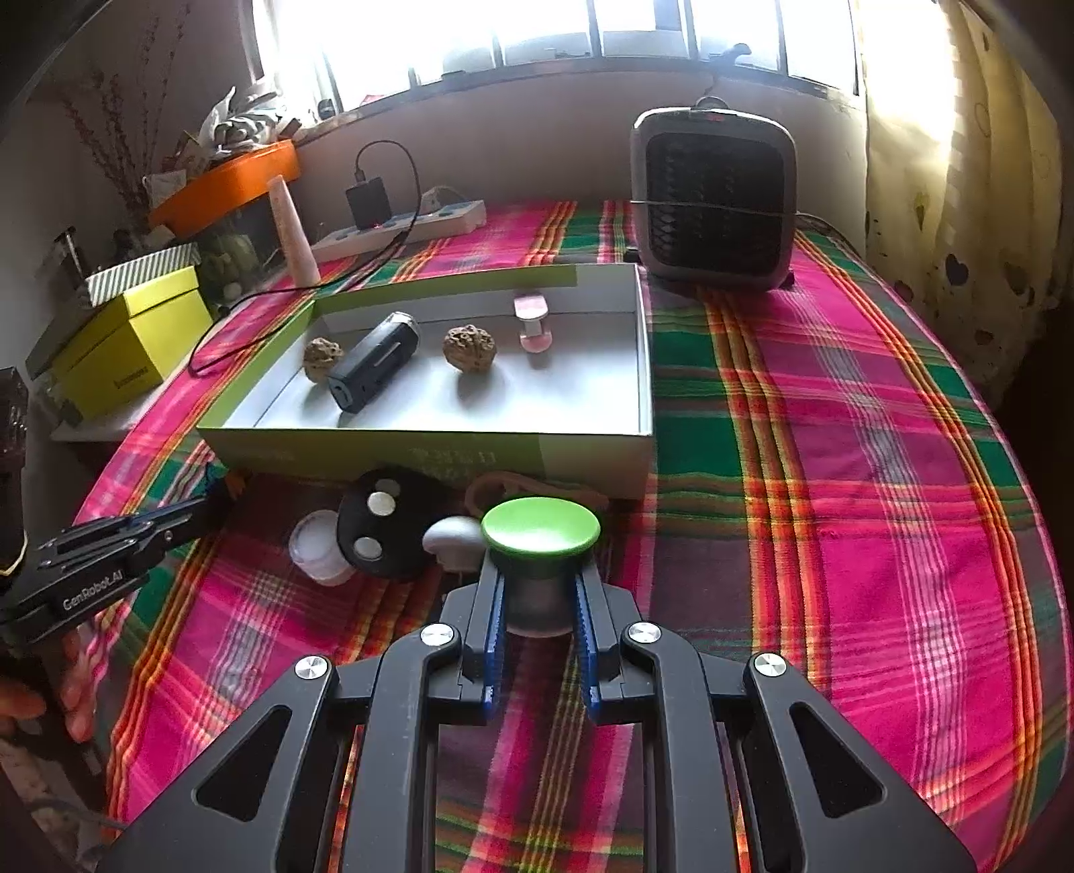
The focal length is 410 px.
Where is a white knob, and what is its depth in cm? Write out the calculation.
Position in the image: (454, 534)
Opposite edges: (454, 516), (454, 573)
Span in the image = 573 - 516 = 57 px
Physical span ≈ 1.9 cm
Distance from the camera = focal length * physical span / span in the image = 410 * 1.9 / 57 = 13.7 cm
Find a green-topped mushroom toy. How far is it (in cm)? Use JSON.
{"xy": [541, 528], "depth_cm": 11.4}
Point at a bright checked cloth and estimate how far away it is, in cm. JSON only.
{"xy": [840, 417], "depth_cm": 16.9}
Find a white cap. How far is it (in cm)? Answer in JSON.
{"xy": [321, 548], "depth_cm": 14.1}
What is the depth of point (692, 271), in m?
0.261
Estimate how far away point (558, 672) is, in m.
0.118
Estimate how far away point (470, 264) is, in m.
0.349
